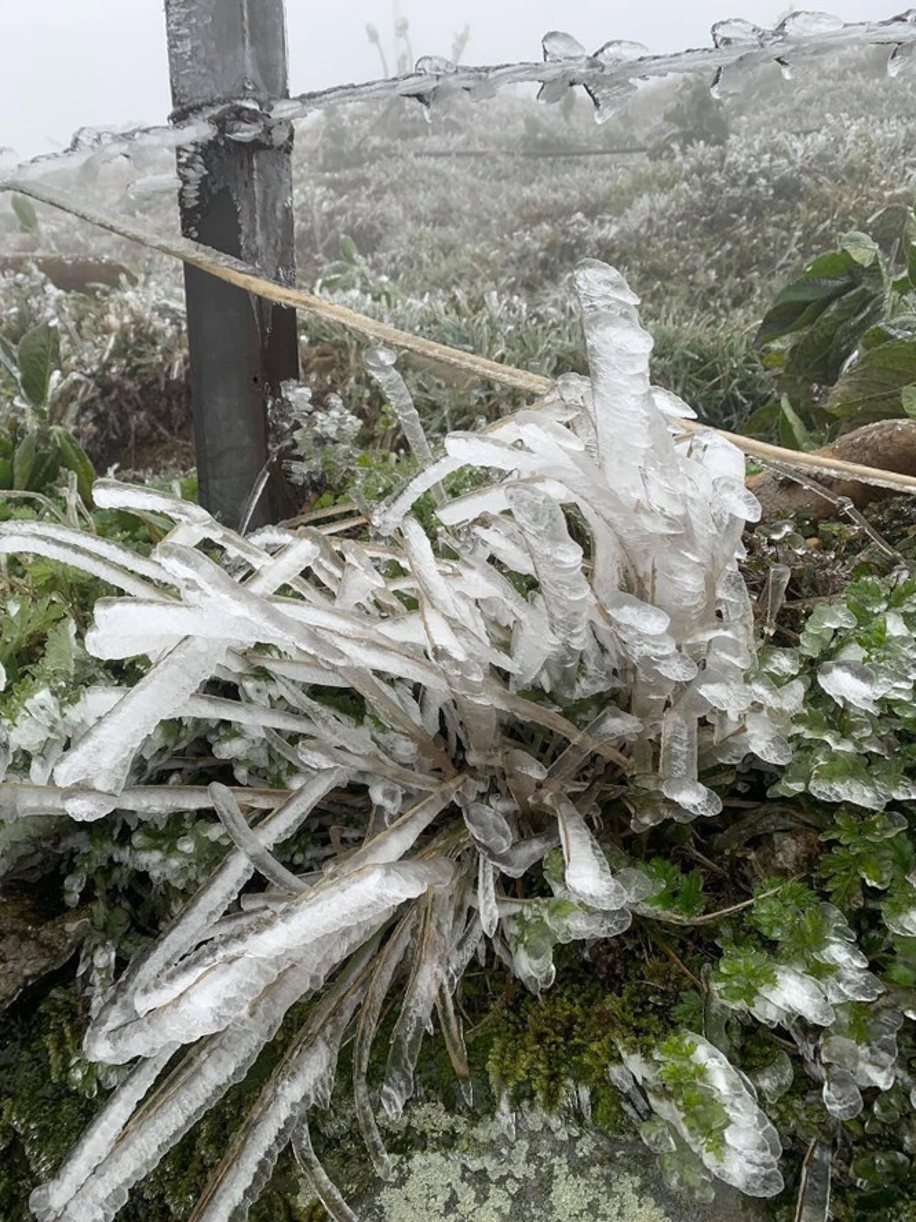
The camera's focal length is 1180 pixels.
What's the range from the camera to the green leaf @ (829, 343)? Roughly is fine. Don't use digits.
Answer: eighty-one centimetres
Say the depth of the ice-coated leaf @ (278, 947). Roughly is fine. Don't use digits.
Answer: thirty-six centimetres
Which one is closer to the lens, the surface at (882, 646) or the surface at (745, 42), in this image?
Answer: the surface at (882, 646)
how far away is the green leaf @ (829, 343) from the ice-coated leaf @ (278, 947)
Roughly is fine. Don't use digits.
Answer: sixty-two centimetres
What depth does the camera see the surface at (689, 616) at? Roughly is fine. Don't use digits.
Answer: forty-three centimetres
Camera-to-surface at (891, 517) range? Roughly is fine. Don't use digits.
Answer: fifty-seven centimetres
How much distance lies between the surface at (882, 646) and the surface at (745, 42), point to point? Roughly is fine. Don't use digits.
Answer: thirty-three centimetres
Length of the straight line joining the surface at (689, 616) and the surface at (891, 517)? Roughly is fine. Don't use digits.
Answer: nineteen centimetres
